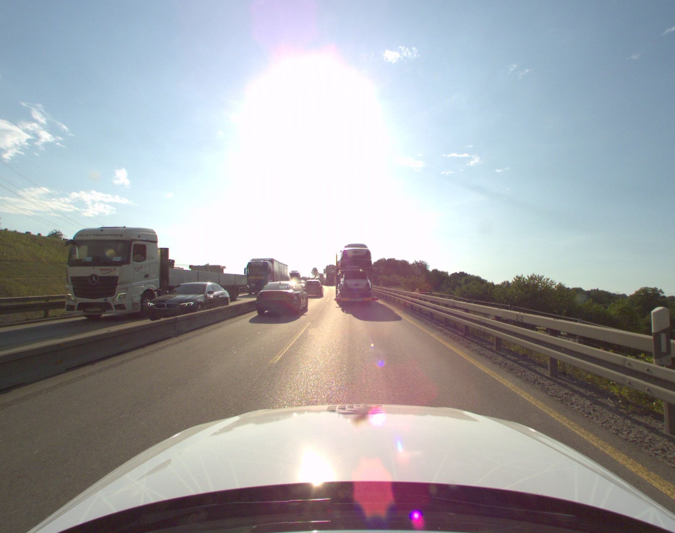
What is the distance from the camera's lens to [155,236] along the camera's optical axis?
15.0m

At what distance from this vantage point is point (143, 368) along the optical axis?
5.90 metres

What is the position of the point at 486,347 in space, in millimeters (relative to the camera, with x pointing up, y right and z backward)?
(-1782, 3300, -7315)

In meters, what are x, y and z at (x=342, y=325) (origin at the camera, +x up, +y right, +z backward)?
(-1.93, 0.21, -11.15)

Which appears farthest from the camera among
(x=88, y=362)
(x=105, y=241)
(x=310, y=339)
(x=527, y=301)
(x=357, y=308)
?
(x=527, y=301)

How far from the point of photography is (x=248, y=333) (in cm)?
967

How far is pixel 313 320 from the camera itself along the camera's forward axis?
1258 cm

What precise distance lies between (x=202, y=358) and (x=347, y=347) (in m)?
3.01

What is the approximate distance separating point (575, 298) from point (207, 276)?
57.5 meters

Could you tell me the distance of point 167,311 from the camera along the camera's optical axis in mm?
12715

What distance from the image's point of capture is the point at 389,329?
33.6ft

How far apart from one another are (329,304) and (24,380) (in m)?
16.1

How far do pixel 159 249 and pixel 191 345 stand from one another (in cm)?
951

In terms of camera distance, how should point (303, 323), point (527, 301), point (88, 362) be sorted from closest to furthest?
point (88, 362) → point (303, 323) → point (527, 301)

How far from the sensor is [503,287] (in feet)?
182

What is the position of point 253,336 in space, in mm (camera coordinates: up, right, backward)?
(-1866, -2241, -9131)

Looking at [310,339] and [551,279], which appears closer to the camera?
[310,339]

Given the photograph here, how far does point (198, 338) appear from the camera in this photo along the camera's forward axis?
8.96 m

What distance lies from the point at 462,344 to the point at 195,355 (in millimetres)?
5817

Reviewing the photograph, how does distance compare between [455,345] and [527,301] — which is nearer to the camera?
[455,345]

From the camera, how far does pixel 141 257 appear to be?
1407cm

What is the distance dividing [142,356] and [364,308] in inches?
486
